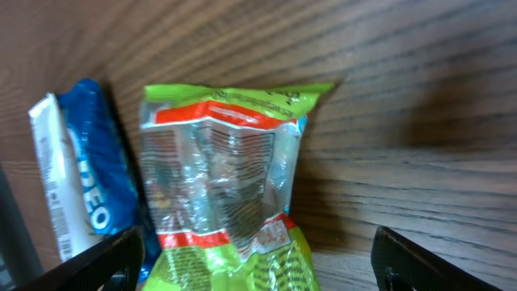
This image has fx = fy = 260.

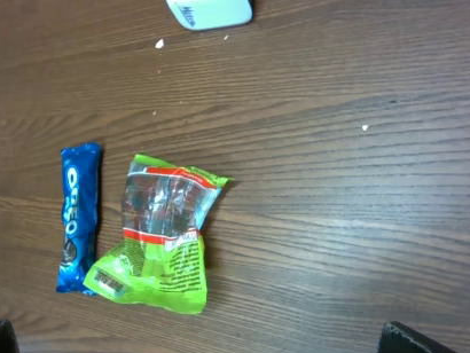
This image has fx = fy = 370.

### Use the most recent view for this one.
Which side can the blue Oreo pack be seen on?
Left

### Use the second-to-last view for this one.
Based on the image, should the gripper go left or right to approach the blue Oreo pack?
Left

